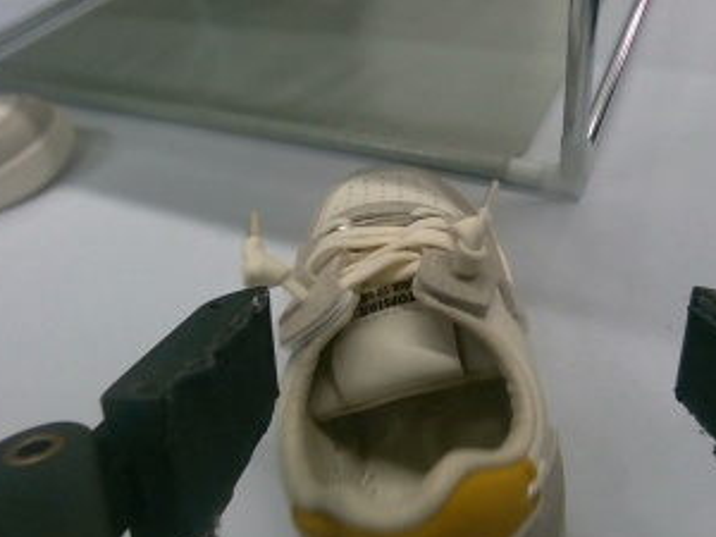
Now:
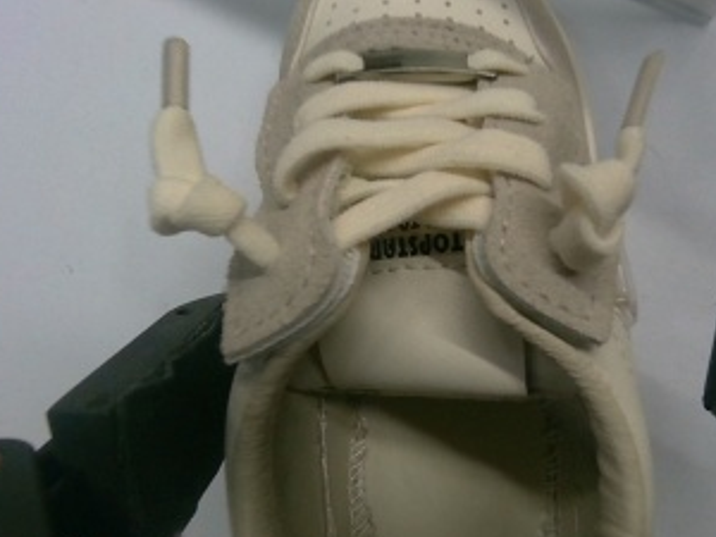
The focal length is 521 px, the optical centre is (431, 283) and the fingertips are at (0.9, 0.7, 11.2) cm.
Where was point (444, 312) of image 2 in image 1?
[406, 330]
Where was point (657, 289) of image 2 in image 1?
[580, 360]
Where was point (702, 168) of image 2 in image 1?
[594, 277]
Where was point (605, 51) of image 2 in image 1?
[515, 224]
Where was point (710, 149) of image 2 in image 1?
[597, 266]
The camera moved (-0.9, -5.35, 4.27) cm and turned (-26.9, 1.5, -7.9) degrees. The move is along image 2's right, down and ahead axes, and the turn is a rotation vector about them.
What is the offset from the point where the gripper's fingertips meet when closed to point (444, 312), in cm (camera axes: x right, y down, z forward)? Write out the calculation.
In image 1: (406, 330)
Lens distortion: small
With the camera's turn undone = (406, 330) rotated by (26.9, -1.5, 7.9) degrees = (401, 70)
Disparity in y = 70 − 312 = -242 px
Pixels from centre = 70 − 283 = -213 px
Depth = (focal length × move down − pixels from centre × move ahead) ÷ disparity = (521 × (-5.35) − (-213) × 4.27) ÷ (-242) = (-2787.35 − (-909.51)) ÷ (-242) = -1877.84 ÷ (-242) = 7.8 cm
Right of the camera = (x − centre x) × depth ÷ focal length = (444 − 431) × 7.8 ÷ 521 = 0.2 cm
Down from the camera = (y − centre y) × depth ÷ focal length = (312 − 283) × 7.8 ÷ 521 = 0.4 cm
Offset = (right, down, depth) − fingertips = (0.2, 0.4, 7.8) − (0.9, 0.7, 11.2) = (-0.7, -0.3, -3.4) cm
Would the fingertips close on that exact spot? maybe
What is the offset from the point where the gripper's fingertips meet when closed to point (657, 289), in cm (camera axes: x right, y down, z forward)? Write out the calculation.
In image 1: (580, 360)
Lens distortion: small
With the camera's turn undone = (580, 360) rotated by (26.9, -1.5, 7.9) degrees = (575, 130)
Disparity in y = 130 − 289 = -159 px
Pixels from centre = 130 − 283 = -153 px
Depth = (focal length × move down − pixels from centre × move ahead) ÷ disparity = (521 × (-5.35) − (-153) × 4.27) ÷ (-159) = (-2787.35 − (-653.31)) ÷ (-159) = -2134.04 ÷ (-159) = 13.4 cm
Right of the camera = (x − centre x) × depth ÷ focal length = (657 − 431) × 13.4 ÷ 521 = 5.8 cm
Down from the camera = (y − centre y) × depth ÷ focal length = (289 − 283) × 13.4 ÷ 521 = 0.2 cm
Offset = (right, down, depth) − fingertips = (5.8, 0.2, 13.4) − (0.9, 0.7, 11.2) = (4.9, -0.5, 2.2) cm
Would the fingertips close on that exact spot? no
